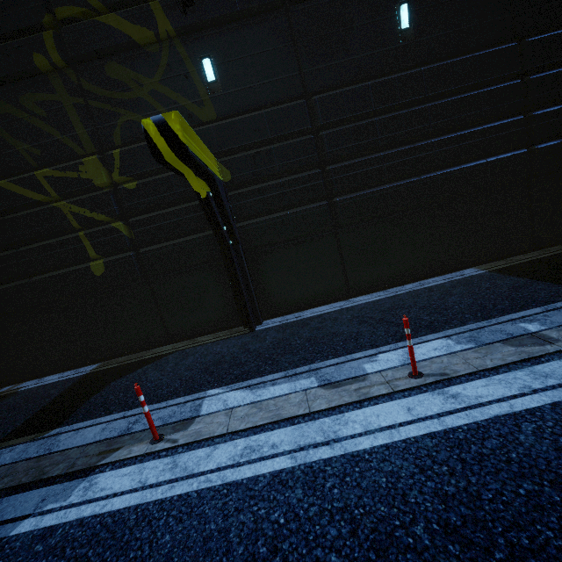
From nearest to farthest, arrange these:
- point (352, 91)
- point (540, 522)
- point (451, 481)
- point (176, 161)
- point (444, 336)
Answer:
1. point (540, 522)
2. point (451, 481)
3. point (176, 161)
4. point (444, 336)
5. point (352, 91)

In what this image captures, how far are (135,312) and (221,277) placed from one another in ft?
9.73

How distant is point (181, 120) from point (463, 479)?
6.08 metres

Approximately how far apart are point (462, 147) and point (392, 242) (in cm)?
323

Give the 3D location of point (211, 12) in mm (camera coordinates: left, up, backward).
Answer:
(1823, 7007, -7340)

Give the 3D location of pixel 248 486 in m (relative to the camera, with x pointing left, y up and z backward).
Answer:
(0.37, -2.31, -3.15)

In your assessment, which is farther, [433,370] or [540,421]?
[433,370]

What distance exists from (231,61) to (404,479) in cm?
976

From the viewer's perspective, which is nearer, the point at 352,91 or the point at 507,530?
the point at 507,530

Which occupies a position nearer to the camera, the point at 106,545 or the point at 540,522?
the point at 540,522

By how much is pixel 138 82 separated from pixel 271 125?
12.7ft

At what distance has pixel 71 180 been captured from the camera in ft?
26.2

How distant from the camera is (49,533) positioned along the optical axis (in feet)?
10.5

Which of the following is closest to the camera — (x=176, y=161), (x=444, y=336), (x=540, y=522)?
(x=540, y=522)

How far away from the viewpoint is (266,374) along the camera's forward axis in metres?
5.52

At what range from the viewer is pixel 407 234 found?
8.72 metres

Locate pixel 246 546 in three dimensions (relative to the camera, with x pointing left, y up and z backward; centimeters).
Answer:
(31, -240, -254)

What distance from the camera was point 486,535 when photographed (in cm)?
218

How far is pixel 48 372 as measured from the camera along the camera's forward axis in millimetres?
9375

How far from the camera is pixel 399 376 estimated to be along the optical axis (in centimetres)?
436

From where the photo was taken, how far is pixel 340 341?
6121 mm

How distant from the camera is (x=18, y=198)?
802cm

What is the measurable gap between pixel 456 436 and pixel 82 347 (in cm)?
1026
